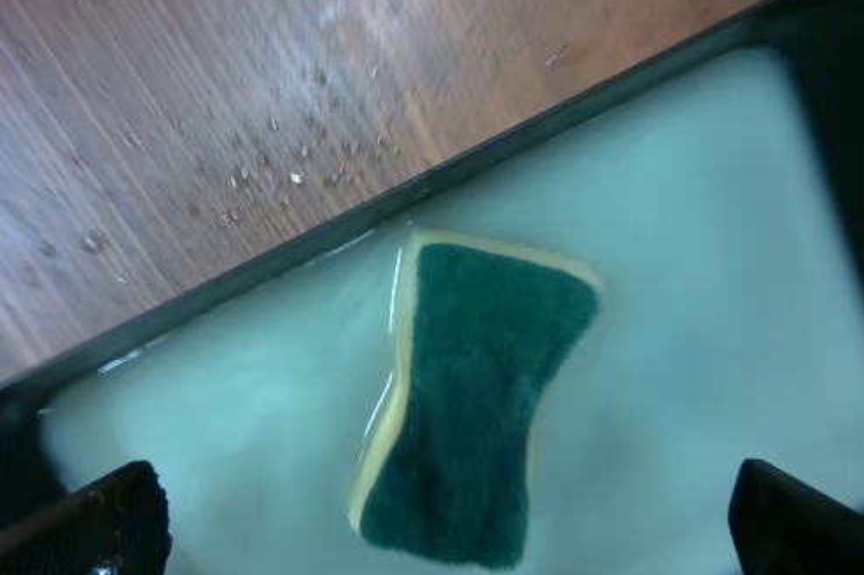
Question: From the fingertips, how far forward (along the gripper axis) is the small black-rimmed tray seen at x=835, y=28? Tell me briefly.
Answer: 100 millimeters more.

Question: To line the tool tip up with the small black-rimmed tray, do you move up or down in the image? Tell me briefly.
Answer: Up, in the image.

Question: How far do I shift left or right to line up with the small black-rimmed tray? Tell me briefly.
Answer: Estimate: 107 millimeters right.

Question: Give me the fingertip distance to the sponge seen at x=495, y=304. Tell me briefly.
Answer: 87 millimeters, roughly.

